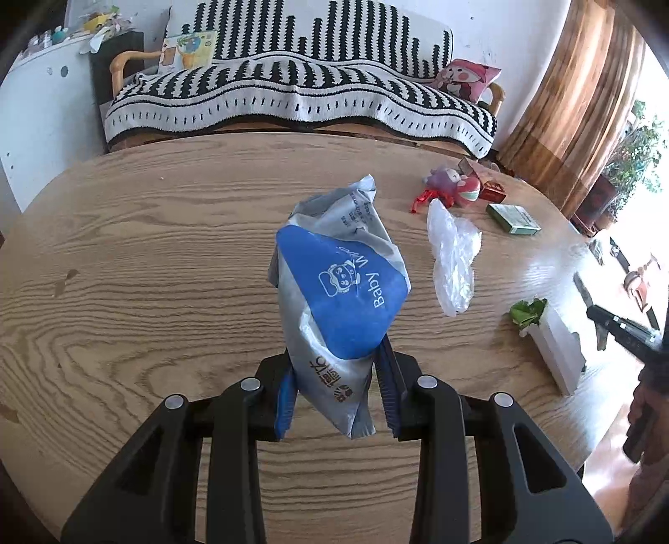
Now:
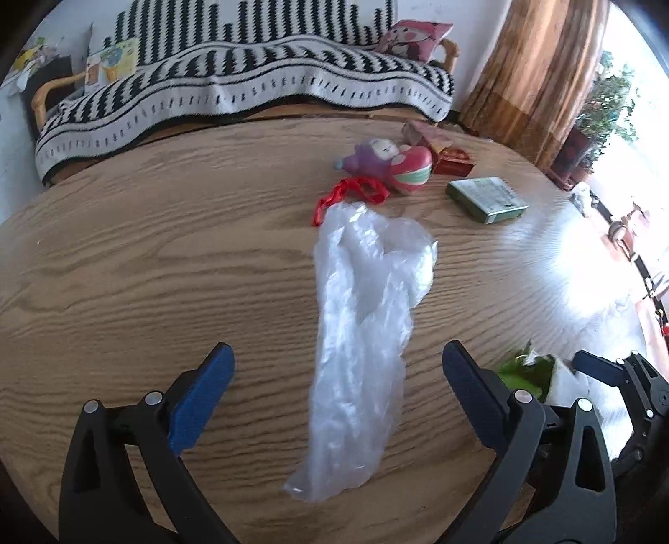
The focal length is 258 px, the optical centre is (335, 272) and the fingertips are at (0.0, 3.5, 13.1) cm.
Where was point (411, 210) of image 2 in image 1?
[464, 216]
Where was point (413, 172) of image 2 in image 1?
[470, 192]
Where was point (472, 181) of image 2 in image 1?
[503, 206]
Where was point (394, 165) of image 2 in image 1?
[459, 186]
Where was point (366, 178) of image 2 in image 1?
[441, 191]
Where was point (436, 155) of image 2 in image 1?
[482, 184]
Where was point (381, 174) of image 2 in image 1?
[451, 190]
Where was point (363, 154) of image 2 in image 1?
[441, 176]
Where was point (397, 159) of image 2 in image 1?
[461, 183]
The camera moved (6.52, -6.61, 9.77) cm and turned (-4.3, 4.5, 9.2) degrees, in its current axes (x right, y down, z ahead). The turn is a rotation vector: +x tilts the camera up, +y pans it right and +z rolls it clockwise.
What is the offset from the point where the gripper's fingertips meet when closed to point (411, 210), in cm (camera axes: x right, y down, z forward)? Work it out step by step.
Match in image 1: (464, 216)
Lens distortion: too large to triangulate
Depth by eye ≈ 20.5 cm
Right of the camera ≈ 6.4 cm
Down from the camera ≈ -5.2 cm
Offset = (right, down, depth) - fingertips = (6.4, -5.2, 20.5) - (0.0, 3.5, 13.1) = (6.4, -8.7, 7.4) cm
Is that point where the fingertips would close? no
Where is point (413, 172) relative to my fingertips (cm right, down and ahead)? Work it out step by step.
Match in image 1: (470, 192)
Lens distortion: too large to triangulate
Depth by eye ≈ 18.0 cm
Right of the camera ≈ 6.0 cm
Down from the camera ≈ -7.6 cm
Offset = (right, down, depth) - fingertips = (6.0, -7.6, 18.0) - (0.0, 3.5, 13.1) = (6.0, -11.1, 4.9) cm
Is that point where the fingertips would close? no
